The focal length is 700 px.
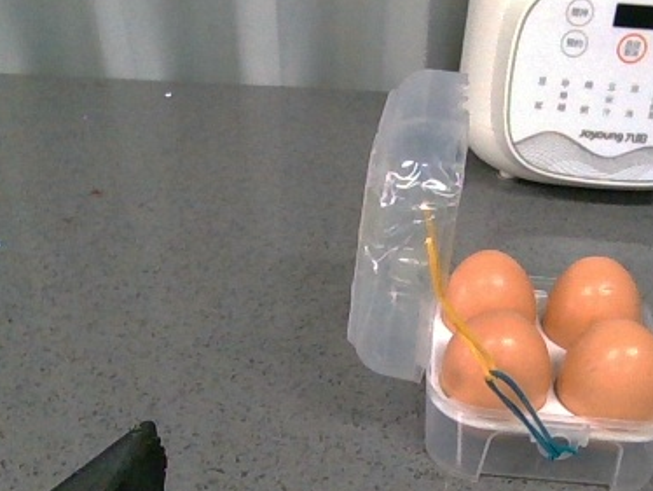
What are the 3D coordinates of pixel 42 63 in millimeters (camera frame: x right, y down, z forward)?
(-294, -188, 769)

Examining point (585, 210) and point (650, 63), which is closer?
point (650, 63)

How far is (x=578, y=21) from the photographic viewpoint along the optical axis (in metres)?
0.438

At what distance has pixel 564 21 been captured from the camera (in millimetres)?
439

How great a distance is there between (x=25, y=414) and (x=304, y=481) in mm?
126

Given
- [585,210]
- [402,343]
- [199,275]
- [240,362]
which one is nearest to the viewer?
[402,343]

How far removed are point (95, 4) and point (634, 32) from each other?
0.530 metres

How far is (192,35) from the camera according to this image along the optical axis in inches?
29.29

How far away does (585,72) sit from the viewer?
0.450 m

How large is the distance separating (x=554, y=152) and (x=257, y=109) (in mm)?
319

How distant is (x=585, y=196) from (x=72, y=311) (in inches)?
14.30

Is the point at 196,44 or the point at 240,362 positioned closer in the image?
the point at 240,362

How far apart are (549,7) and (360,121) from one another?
256 millimetres

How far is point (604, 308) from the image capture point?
0.906 feet

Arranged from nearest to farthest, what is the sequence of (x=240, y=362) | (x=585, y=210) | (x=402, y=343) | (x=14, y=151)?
(x=402, y=343) → (x=240, y=362) → (x=585, y=210) → (x=14, y=151)

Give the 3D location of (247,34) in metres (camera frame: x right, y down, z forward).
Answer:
(-0.079, -0.214, 0.738)

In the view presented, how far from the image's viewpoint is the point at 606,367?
0.795 feet

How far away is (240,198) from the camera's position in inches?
19.77

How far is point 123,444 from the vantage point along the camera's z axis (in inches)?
3.67

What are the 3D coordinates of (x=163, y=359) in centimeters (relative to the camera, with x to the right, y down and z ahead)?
(-7.7, 5.4, 33.5)

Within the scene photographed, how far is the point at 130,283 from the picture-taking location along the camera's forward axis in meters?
0.399

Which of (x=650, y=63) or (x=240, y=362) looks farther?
(x=650, y=63)

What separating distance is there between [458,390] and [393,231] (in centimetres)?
7.4
